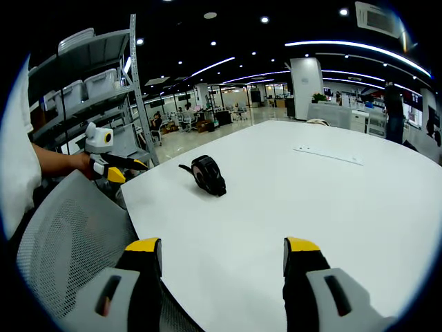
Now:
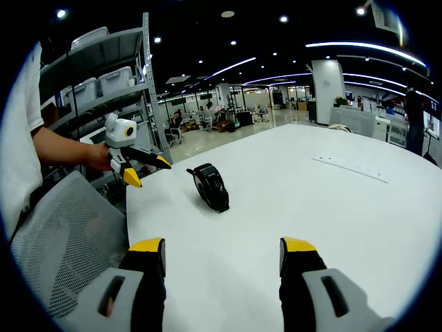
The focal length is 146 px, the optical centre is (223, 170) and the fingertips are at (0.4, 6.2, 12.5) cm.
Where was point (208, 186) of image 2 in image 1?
[207, 173]
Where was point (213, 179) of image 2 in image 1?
[212, 167]
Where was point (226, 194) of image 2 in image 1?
[223, 181]
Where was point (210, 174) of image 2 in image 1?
[209, 163]
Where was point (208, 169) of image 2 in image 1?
[206, 159]
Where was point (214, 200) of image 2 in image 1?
[213, 186]
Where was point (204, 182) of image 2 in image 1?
[204, 170]
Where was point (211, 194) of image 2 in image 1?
[210, 180]
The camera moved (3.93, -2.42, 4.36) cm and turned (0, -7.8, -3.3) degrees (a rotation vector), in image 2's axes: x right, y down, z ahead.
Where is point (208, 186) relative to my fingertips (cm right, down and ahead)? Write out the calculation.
In image 1: (207, 173)
Lens distortion: small
With the camera's turn undone = (207, 173) rotated by (0, 7.8, 3.3) degrees = (227, 173)
Disparity in x = 227 - 208 = 19 px
Pixels from centre = 227 - 223 = 4 px
Depth = (focal length × move right - pixels from centre × move ahead) / disparity = (146 × 3.93 - 4 × 4.36) / 19 = (573.78 - 17.44) / 19 = 556.34 / 19 = 29.3 cm
Right of the camera = (x - centre x) × depth / focal length = (208 - 223) × 29.3 / 146 = -3.0 cm
Down from the camera = (y - centre y) × depth / focal length = (186 - 170) × 29.3 / 146 = 3.2 cm
From the fingertips = (right, down, depth) - fingertips = (-3.0, 3.2, 29.3) - (0.4, 6.2, 12.5) = (-3.4, -3.0, 16.8) cm
Between the fingers? no
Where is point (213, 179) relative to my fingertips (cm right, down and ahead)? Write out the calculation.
In image 1: (212, 167)
Lens distortion: small
With the camera's turn undone = (212, 167) rotated by (0, 7.8, 3.3) degrees = (232, 167)
Disparity in x = 232 - 213 = 19 px
Pixels from centre = 232 - 223 = 9 px
Depth = (focal length × move right - pixels from centre × move ahead) / disparity = (146 × 3.93 - 9 × 4.36) / 19 = (573.78 - 39.24) / 19 = 534.54 / 19 = 28.1 cm
Right of the camera = (x - centre x) × depth / focal length = (213 - 223) × 28.1 / 146 = -1.9 cm
Down from the camera = (y - centre y) × depth / focal length = (179 - 170) × 28.1 / 146 = 1.7 cm
From the fingertips = (right, down, depth) - fingertips = (-1.9, 1.7, 28.1) - (0.4, 6.2, 12.5) = (-2.3, -4.5, 15.6) cm
Between the fingers? no
